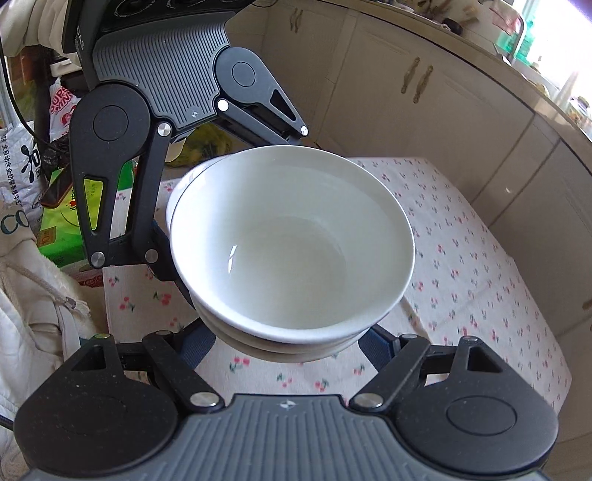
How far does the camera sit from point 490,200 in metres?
0.60

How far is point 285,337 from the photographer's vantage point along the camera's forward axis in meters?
0.08

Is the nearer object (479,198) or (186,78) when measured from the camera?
(186,78)

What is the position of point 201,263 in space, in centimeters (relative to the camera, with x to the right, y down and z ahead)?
(-4.3, 1.0, 12.2)

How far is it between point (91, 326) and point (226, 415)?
12.85 inches

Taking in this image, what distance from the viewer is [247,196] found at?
14.5 cm

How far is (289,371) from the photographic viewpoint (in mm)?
212

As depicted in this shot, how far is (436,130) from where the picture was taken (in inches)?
27.44

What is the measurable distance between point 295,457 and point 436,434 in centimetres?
2.7

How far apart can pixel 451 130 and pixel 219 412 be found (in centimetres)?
83.0

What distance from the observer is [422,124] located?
2.404ft

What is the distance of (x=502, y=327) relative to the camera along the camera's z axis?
293mm

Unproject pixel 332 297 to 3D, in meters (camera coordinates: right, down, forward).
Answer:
(0.018, 0.028, 0.134)

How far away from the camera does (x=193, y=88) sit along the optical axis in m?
0.12

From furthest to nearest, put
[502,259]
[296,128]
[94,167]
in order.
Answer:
[502,259], [296,128], [94,167]

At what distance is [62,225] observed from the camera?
0.46m

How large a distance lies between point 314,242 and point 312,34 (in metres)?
1.30

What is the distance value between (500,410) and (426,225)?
14.71 inches

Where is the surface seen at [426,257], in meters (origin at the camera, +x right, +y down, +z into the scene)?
(0.171, 0.020, 0.337)

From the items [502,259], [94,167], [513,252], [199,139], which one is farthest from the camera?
[199,139]

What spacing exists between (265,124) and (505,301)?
0.40m

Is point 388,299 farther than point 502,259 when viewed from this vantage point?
No

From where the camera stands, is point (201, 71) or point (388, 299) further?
point (201, 71)
